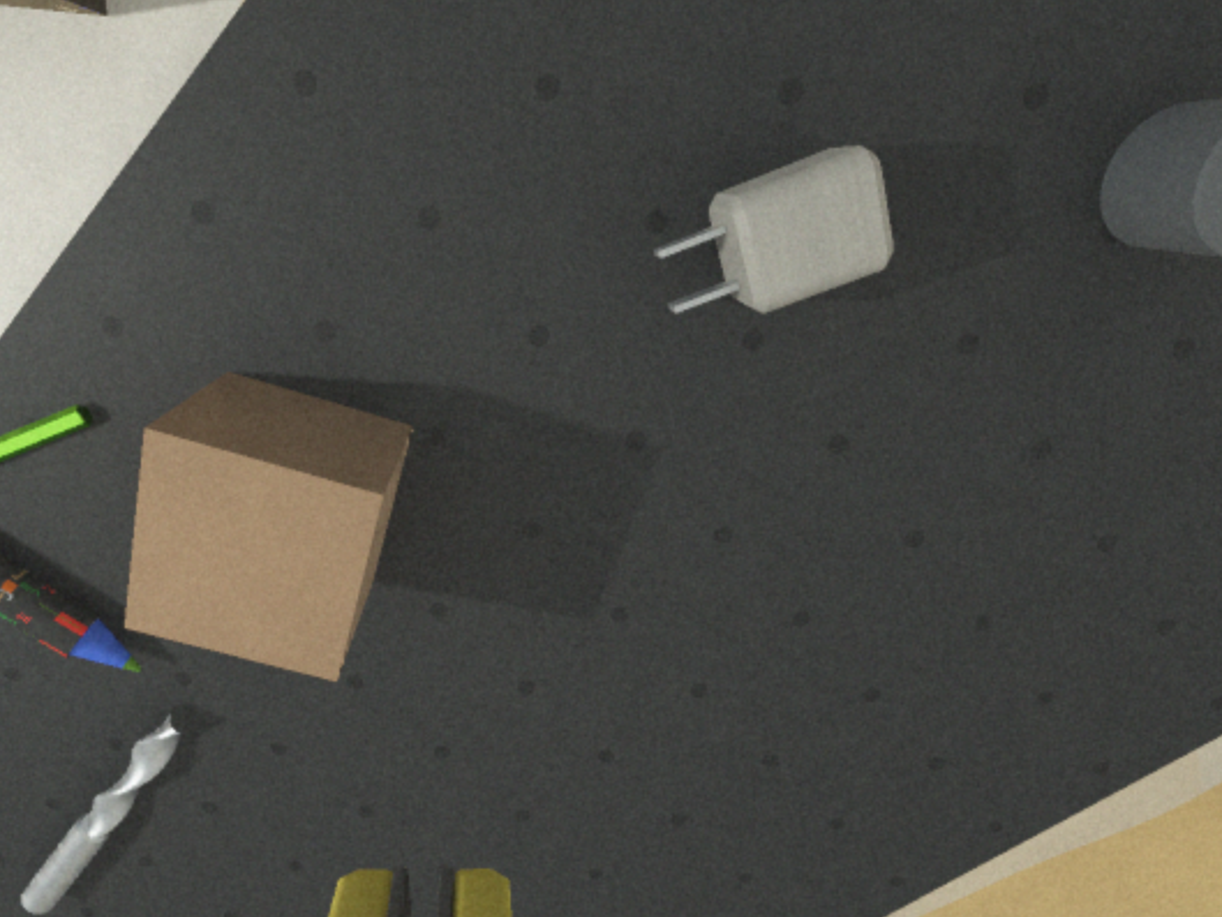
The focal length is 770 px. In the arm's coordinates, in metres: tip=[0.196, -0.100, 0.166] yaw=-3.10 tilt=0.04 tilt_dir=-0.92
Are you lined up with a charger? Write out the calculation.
Charger: at (795, 232)
Spot straight below the gripper: (477, 495)
Error right in the image: about 0.069 m
Error up in the image: about 0.071 m
Image right, in the arm's axes = (cos(yaw), sin(yaw)) = (cos(-3.10), sin(-3.10)) = (-0.999, -0.042)
Image up, in the arm's axes = (-sin(yaw), cos(yaw)) = (0.042, -0.999)
Move = error right * image right + error up * image up = 0.069 * (-0.999, -0.042) + 0.071 * (0.042, -0.999) = (-0.066, -0.074) m
Goal = tip + move = (0.196, -0.100) + (-0.066, -0.074) = (0.130, -0.174) m
Distance to move = sqrt((-0.066)^2 + (-0.074)^2) = 0.099 m
Lined up (within 0.02 m)? 0.099 >= 0.02, so no
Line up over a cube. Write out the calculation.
Cube: at (262, 523)
Spot straight below the gripper: (477, 495)
Error right in the image: about -0.043 m
Error up in the image: about 0.014 m, after correcting for the viewing angle (in raw pixels, the point is below the landing spot)
Image right, in the arm's axes = (cos(yaw), sin(yaw)) = (cos(-3.10), sin(-3.10)) = (-0.999, -0.042)
Image up, in the arm's axes = (-sin(yaw), cos(yaw)) = (0.042, -0.999)
Move = error right * image right + error up * image up = -0.043 * (-0.999, -0.042) + 0.014 * (0.042, -0.999) = (0.044, -0.012) m
Goal = tip + move = (0.196, -0.100) + (0.044, -0.012) = (0.240, -0.112) m
Distance to move = sqrt(0.044^2 + (-0.012)^2) = 0.046 m
Lined up before the move (within 0.02 m)? 0.046 >= 0.02, so no
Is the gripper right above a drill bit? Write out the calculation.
Drill bit: at (102, 816)
Spot straight below the gripper: (477, 495)
Error right in the image: about -0.128 m
Error up in the image: about -0.114 m
Image right, in the arm's axes = (cos(yaw), sin(yaw)) = (cos(-3.10), sin(-3.10)) = (-0.999, -0.042)
Image up, in the arm's axes = (-sin(yaw), cos(yaw)) = (0.042, -0.999)
Move = error right * image right + error up * image up = -0.128 * (-0.999, -0.042) + (-0.114) * (0.042, -0.999) = (0.123, 0.119) m
Goal = tip + move = (0.196, -0.100) + (0.123, 0.119) = (0.319, 0.019) m
Distance to move = sqrt(0.123^2 + 0.119^2) = 0.171 m
Lined up (within 0.02 m)? 0.171 >= 0.02, so no
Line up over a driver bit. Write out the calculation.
Driver bit: at (26, 437)
Spot straight below the gripper: (477, 495)
Error right in the image: about -0.119 m
Error up in the image: about 0.018 m
Image right, in the arm's axes = (cos(yaw), sin(yaw)) = (cos(-3.10), sin(-3.10)) = (-0.999, -0.042)
Image up, in the arm's axes = (-sin(yaw), cos(yaw)) = (0.042, -0.999)
Move = error right * image right + error up * image up = -0.119 * (-0.999, -0.042) + 0.018 * (0.042, -0.999) = (0.120, -0.013) m
Goal = tip + move = (0.196, -0.100) + (0.120, -0.013) = (0.316, -0.113) m
Distance to move = sqrt(0.120^2 + (-0.013)^2) = 0.121 m
Lined up before the move (within 0.02 m)? 0.121 >= 0.02, so no
